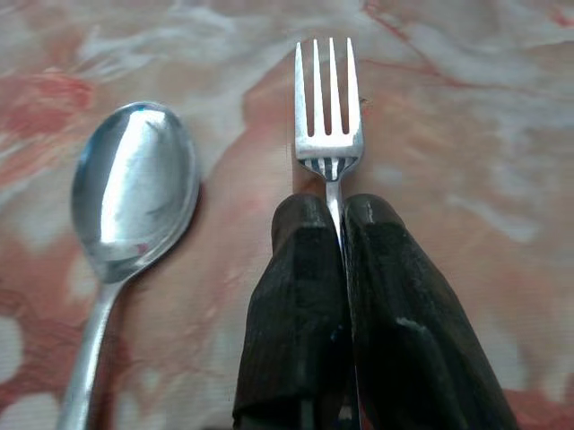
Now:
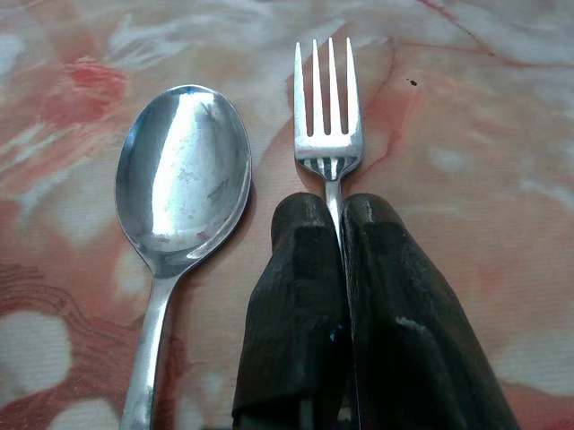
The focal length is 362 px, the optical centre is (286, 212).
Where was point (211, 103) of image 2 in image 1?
[161, 120]
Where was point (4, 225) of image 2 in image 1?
out of view
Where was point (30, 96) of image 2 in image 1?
out of view
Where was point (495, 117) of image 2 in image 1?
[433, 135]
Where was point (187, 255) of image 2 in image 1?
[135, 262]
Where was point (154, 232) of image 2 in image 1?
[104, 240]
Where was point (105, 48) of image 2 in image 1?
[72, 59]
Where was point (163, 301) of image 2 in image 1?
[108, 304]
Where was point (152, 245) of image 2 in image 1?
[102, 253]
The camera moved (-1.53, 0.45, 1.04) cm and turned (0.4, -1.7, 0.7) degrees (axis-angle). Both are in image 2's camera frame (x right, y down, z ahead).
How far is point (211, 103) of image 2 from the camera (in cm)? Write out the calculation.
Match in image 1: (161, 120)
Lens distortion: small
With the camera's turn undone = (161, 120) rotated by (-0.4, 1.7, -0.7) degrees = (172, 125)
Shift in x = 172 - 211 = -39 px
Pixels from centre = 172 - 286 = -114 px
Depth = (focal length * move right - pixels from centre * move ahead) / shift = (362 * (-1.53) - (-114) * 1.04) / (-39) = (-553.86 - (-118.56)) / (-39) = -435.3 / (-39) = 11.2 cm
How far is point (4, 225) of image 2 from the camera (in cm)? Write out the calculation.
Match in image 1: out of view, so can't triangulate
Depth ≈ 11.3 cm
